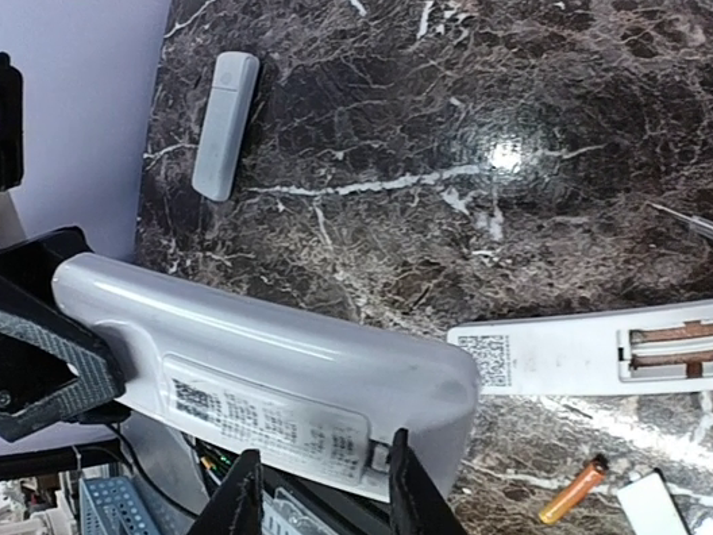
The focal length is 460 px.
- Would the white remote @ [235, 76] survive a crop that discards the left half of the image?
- no
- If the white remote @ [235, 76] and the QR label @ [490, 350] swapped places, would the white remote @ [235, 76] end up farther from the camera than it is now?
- no
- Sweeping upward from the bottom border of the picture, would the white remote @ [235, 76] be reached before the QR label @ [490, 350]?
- no
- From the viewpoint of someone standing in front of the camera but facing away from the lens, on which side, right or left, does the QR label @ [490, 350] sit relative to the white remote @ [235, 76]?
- right
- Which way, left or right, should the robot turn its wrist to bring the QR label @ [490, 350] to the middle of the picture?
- right
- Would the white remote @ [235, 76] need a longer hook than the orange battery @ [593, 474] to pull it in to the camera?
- yes
